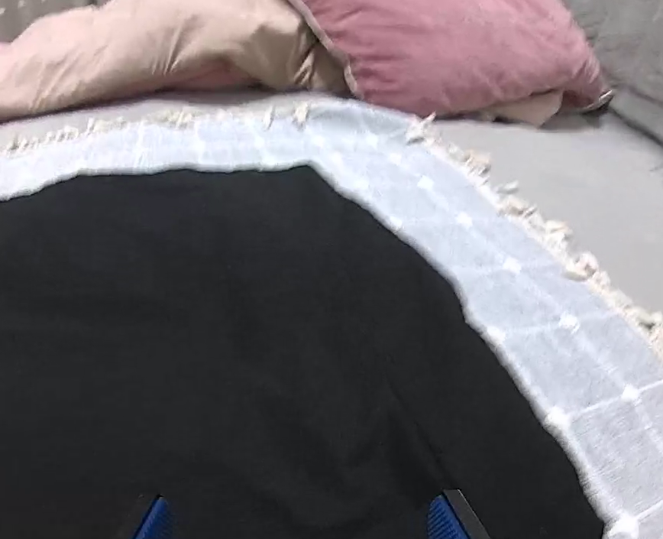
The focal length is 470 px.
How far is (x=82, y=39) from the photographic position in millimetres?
688

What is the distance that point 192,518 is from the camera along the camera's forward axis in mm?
143

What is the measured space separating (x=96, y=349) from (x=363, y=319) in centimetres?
13.2

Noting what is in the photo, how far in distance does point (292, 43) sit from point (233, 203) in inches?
20.30

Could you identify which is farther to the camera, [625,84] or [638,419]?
[625,84]

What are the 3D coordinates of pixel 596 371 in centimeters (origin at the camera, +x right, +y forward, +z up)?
(17.4, 26.9, -5.7)

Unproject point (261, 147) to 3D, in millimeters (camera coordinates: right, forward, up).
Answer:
(-76, 521, 140)

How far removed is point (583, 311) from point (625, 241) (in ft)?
0.648

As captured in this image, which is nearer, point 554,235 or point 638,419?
point 638,419

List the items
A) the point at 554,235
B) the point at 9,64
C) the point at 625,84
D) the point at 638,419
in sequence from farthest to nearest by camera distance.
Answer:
1. the point at 625,84
2. the point at 9,64
3. the point at 554,235
4. the point at 638,419

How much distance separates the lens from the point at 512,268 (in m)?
0.359

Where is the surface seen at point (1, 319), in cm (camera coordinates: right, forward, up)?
(-18.1, 21.5, -1.8)

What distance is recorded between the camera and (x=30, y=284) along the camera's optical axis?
23.8cm

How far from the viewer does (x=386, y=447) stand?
0.175 meters

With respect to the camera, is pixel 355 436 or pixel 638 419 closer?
pixel 355 436

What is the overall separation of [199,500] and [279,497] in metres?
0.029

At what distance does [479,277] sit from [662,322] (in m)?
0.175

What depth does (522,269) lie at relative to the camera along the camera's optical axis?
1.183 ft

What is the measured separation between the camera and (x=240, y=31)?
0.657m

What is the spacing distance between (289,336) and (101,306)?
4.04 inches

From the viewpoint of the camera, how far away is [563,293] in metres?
0.340

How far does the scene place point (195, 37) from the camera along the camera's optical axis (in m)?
0.649

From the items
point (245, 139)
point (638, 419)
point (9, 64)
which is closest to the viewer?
point (638, 419)
